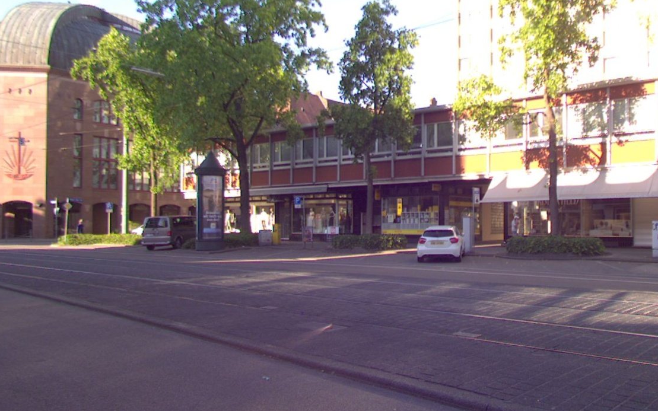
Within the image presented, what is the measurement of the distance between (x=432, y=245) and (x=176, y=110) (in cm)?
2257

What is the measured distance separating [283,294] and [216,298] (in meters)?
1.31

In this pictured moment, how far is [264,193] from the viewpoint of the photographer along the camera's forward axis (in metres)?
44.9

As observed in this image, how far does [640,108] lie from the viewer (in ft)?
85.3

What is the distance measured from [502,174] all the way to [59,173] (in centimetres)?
4757

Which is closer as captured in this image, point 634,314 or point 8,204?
point 634,314

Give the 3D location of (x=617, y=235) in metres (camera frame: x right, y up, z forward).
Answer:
(15.07, -1.53, 29.13)

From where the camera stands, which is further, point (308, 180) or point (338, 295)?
point (308, 180)

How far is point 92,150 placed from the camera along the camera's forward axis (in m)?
65.8

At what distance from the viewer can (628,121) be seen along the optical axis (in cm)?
2636

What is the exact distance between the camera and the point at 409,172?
35.5 metres

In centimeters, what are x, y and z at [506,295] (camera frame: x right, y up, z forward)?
(329, -162, 1059)

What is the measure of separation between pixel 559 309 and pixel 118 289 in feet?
30.0

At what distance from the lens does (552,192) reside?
2492cm

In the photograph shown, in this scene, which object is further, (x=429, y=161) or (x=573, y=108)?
(x=429, y=161)

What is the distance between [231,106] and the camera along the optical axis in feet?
120

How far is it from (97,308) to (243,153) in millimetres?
29604

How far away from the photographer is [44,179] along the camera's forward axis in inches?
2428

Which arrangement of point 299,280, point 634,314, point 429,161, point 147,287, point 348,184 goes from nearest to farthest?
point 634,314 → point 147,287 → point 299,280 → point 429,161 → point 348,184

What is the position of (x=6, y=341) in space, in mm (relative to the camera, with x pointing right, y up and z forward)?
(-3856, -1613, 7820)

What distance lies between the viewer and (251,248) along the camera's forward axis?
1462 inches

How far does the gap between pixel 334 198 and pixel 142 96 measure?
1484 centimetres

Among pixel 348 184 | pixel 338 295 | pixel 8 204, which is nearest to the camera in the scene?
pixel 338 295
